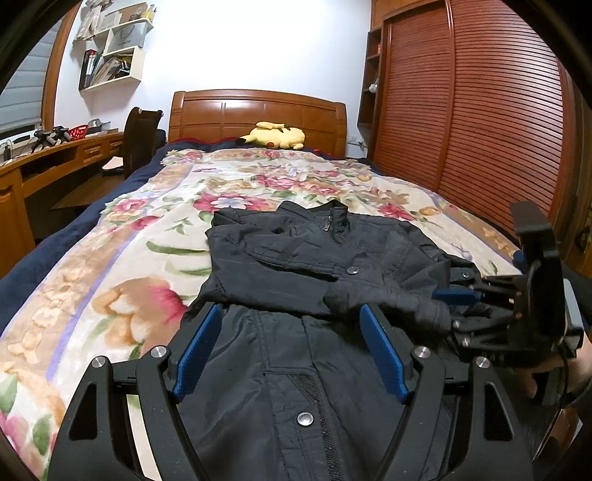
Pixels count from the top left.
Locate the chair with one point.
<142, 136>

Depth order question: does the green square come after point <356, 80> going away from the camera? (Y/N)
not in view

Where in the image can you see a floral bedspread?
<155, 236>

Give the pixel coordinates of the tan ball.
no tan ball in view

